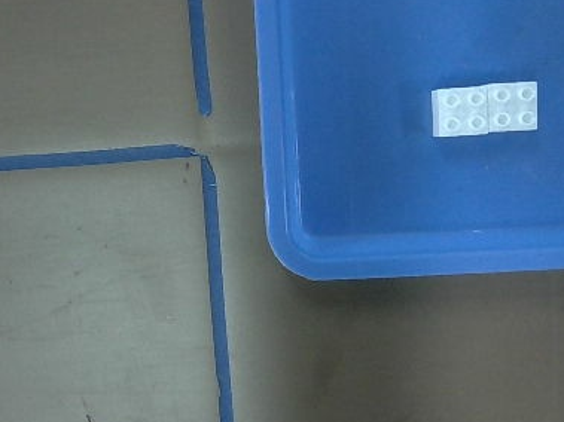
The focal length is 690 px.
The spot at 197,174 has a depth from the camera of 489mm.
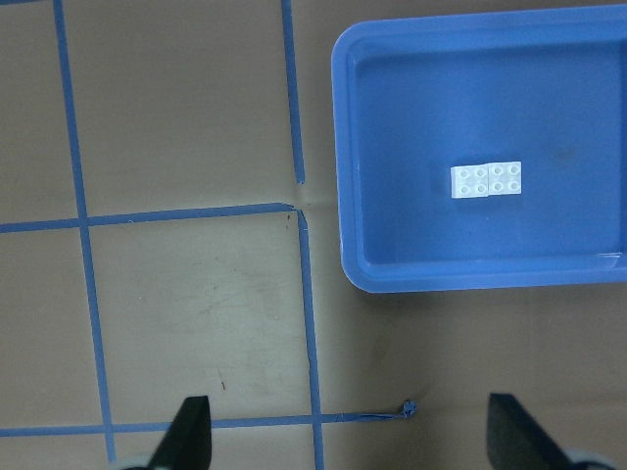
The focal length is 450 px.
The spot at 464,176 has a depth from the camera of 455mm.
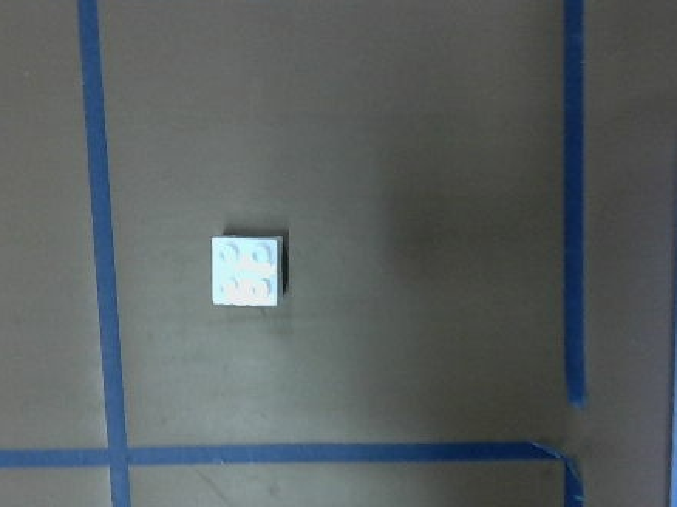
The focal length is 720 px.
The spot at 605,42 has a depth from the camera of 350mm.
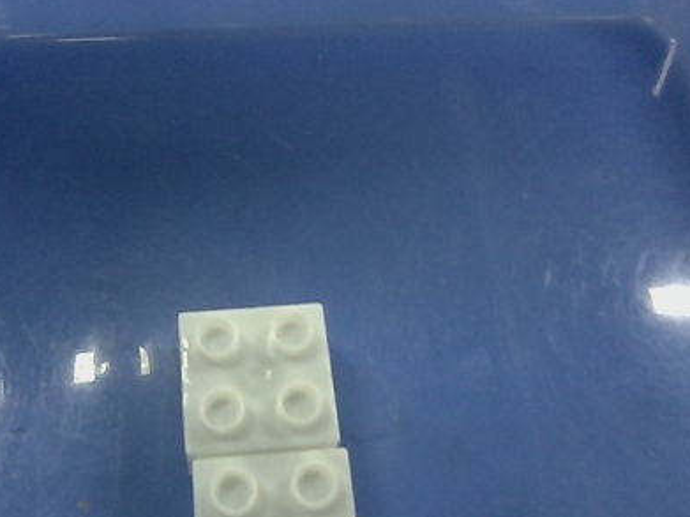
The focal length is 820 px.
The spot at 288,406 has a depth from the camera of 169mm.
